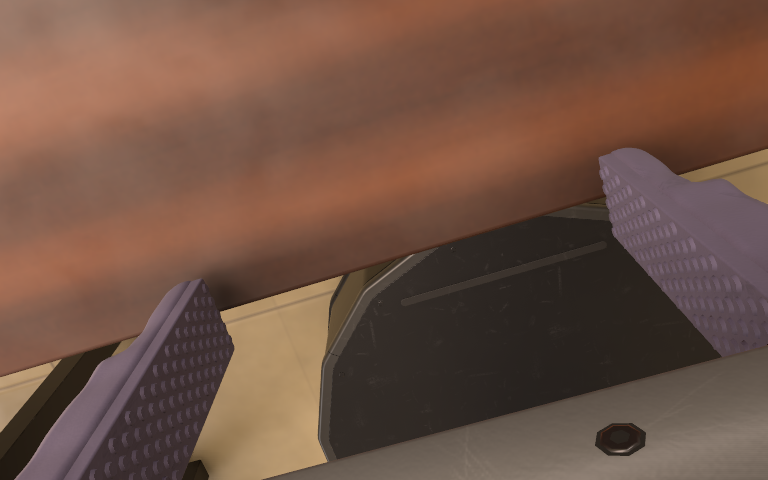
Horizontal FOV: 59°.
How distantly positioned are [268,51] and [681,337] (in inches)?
30.98

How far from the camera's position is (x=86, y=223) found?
0.191 meters

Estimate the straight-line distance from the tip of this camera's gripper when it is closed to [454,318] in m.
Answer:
0.648

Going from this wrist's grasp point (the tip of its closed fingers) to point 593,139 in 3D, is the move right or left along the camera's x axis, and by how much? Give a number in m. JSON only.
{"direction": "right", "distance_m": 0.051}

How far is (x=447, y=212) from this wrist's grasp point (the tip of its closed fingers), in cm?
1.8

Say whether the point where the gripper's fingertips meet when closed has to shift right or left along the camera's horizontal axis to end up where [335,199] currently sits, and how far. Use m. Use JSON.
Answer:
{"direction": "left", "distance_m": 0.020}

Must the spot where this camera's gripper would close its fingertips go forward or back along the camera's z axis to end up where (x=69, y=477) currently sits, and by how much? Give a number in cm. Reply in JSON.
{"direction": "back", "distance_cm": 7.3}

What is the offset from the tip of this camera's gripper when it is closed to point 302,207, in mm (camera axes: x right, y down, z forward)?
(-29, -14, 4)

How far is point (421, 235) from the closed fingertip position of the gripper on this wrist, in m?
0.011

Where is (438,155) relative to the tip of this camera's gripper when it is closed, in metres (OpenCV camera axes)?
(0.009, -0.028, -0.001)

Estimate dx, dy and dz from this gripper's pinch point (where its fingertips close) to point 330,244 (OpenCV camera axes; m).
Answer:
(-0.022, -0.004, 0.008)

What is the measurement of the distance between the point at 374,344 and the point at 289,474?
30.12 inches

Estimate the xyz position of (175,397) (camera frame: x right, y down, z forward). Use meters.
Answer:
(-0.047, 0.035, 0.150)

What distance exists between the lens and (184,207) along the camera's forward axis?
190mm

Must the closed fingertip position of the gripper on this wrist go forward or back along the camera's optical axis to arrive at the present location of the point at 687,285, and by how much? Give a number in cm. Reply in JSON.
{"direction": "back", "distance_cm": 5.5}

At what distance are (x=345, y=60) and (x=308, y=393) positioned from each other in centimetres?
103.4

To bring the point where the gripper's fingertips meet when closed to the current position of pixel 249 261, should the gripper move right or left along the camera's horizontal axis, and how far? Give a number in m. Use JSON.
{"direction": "left", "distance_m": 0.045}

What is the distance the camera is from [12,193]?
18.8 centimetres

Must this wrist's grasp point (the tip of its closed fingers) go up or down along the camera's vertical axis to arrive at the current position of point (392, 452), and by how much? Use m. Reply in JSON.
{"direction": "down", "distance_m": 0.019}

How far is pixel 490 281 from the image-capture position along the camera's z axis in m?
0.803
